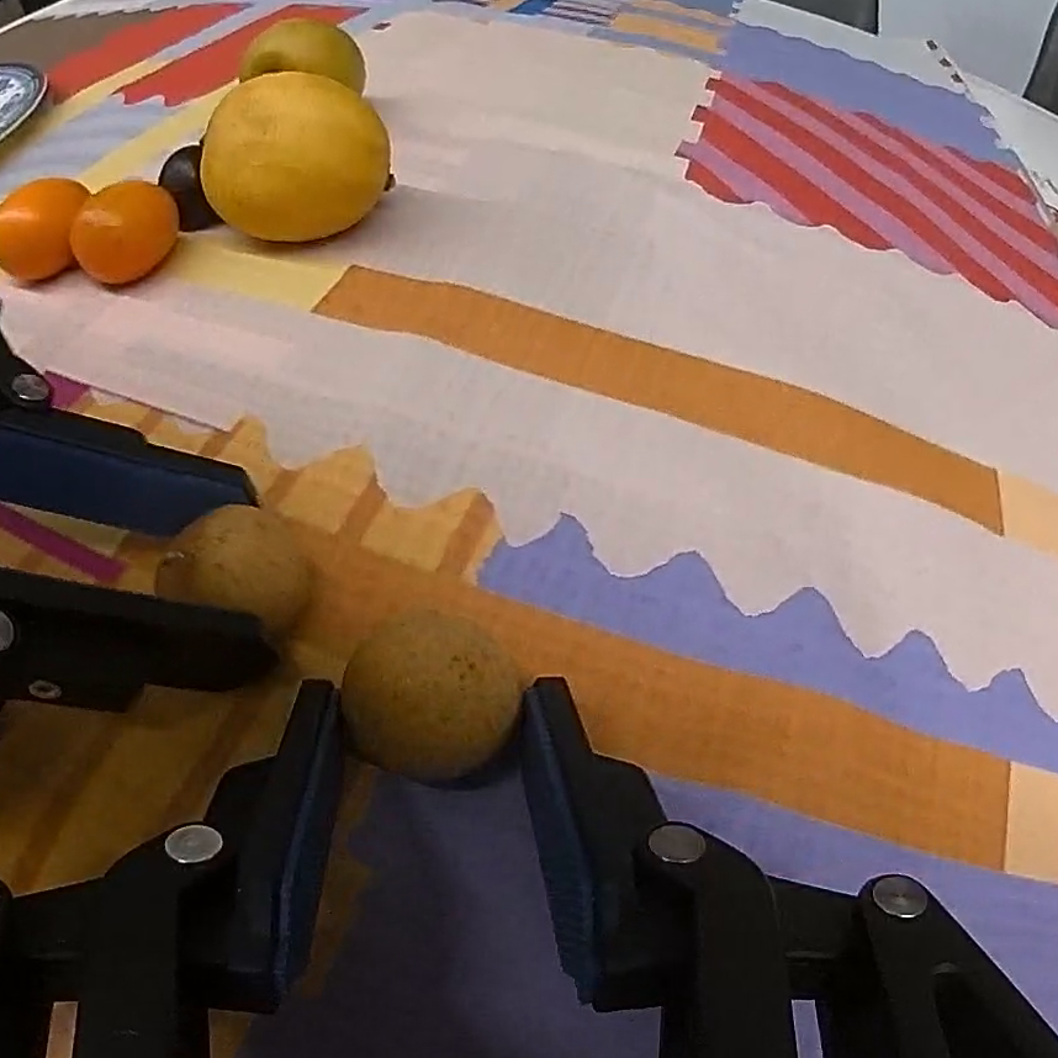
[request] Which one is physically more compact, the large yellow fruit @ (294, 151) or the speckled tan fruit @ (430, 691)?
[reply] the speckled tan fruit
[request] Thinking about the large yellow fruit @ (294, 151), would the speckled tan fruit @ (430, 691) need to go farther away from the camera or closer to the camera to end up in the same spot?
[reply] farther
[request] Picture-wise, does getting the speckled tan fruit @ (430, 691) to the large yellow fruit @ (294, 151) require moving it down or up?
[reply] up
